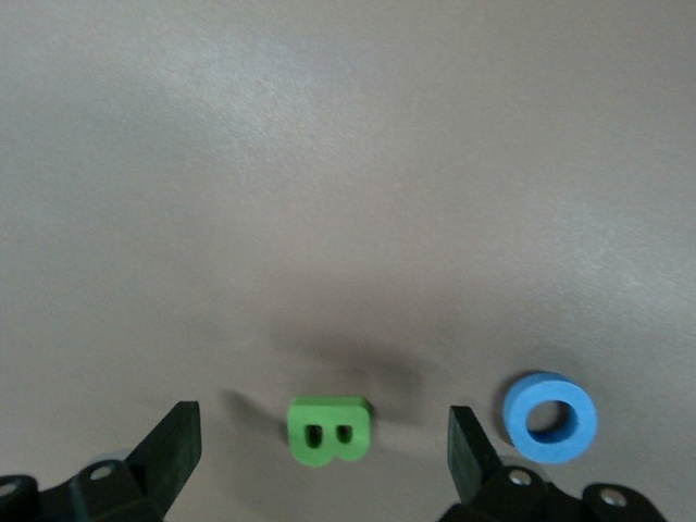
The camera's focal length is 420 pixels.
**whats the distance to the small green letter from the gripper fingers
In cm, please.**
0.6

